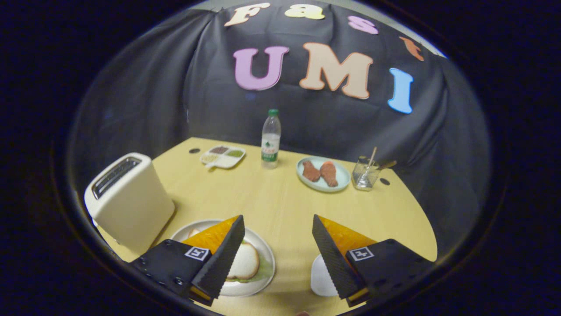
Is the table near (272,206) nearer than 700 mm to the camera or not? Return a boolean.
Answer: True
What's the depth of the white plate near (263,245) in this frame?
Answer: 233 mm.
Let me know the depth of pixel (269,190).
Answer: 427 mm.
